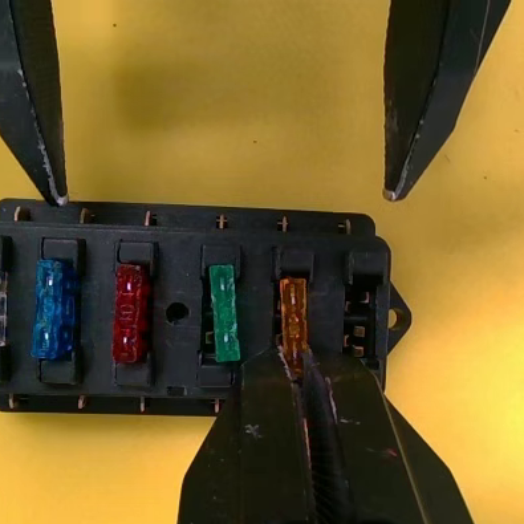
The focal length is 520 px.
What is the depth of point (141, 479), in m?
0.14
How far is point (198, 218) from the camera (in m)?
0.12
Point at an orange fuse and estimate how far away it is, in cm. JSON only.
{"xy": [293, 288], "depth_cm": 11.4}
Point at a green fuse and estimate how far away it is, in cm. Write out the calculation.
Position in the image: (223, 284)
Edges: (221, 266), (227, 361)
Size in pixels = sqrt((227 - 221)**2 + (361 - 266)**2) = 95 px
Physical size ~ 2.1 cm
Depth = focal length * physical size / size in pixels = 520 * 2.1 / 95 = 11.5 cm
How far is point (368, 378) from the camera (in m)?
0.08
